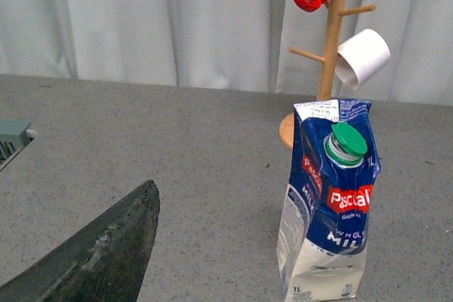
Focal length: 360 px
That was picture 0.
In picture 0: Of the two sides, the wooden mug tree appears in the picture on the right.
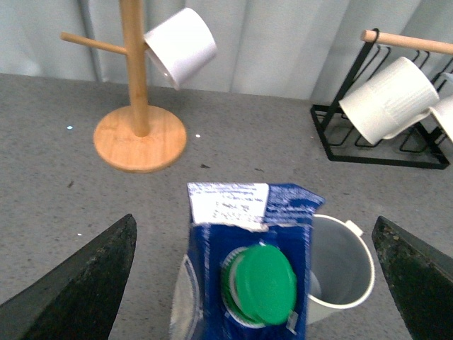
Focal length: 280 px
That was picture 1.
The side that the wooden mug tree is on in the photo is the left.
